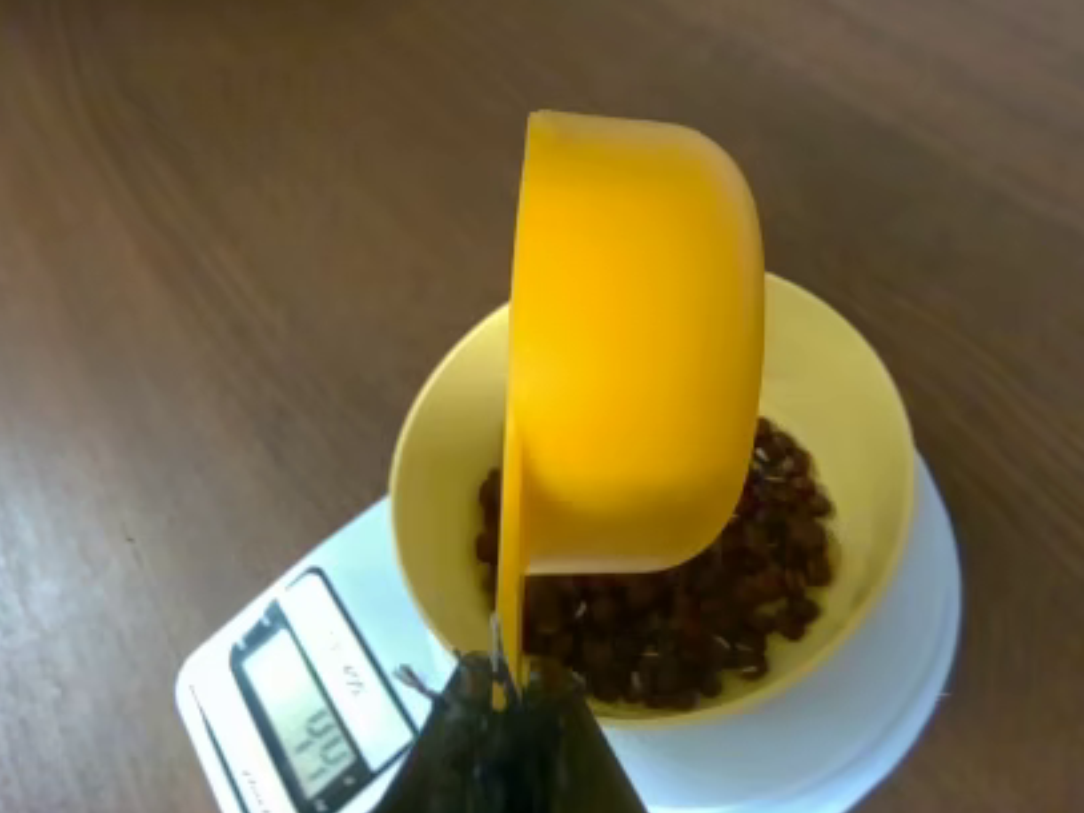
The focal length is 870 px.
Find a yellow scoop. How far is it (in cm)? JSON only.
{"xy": [632, 371], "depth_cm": 10.7}
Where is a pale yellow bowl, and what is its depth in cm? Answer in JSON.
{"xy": [829, 393], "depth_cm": 21.2}
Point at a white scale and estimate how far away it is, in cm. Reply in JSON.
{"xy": [302, 718], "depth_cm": 25.6}
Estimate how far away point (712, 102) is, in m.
0.38
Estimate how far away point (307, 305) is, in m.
0.37
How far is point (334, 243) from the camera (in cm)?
39.1
